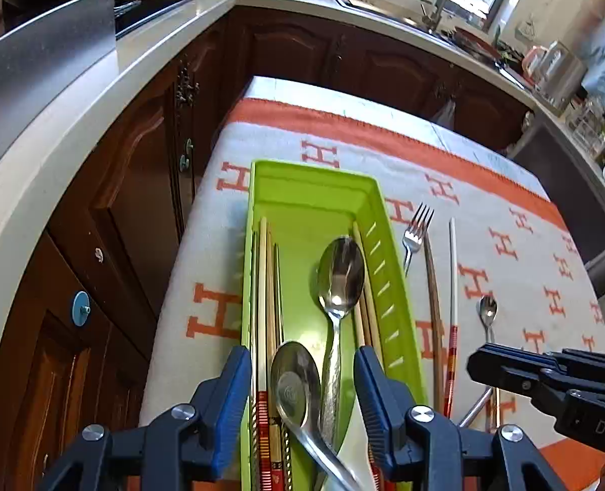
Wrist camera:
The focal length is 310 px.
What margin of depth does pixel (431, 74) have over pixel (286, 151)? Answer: 479 mm.
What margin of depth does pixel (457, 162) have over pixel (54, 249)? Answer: 259 mm.
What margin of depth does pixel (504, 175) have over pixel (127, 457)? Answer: 459 mm.
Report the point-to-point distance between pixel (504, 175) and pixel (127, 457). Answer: 673 mm.
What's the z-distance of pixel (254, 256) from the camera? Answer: 251 mm.
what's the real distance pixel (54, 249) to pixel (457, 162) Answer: 555 mm.
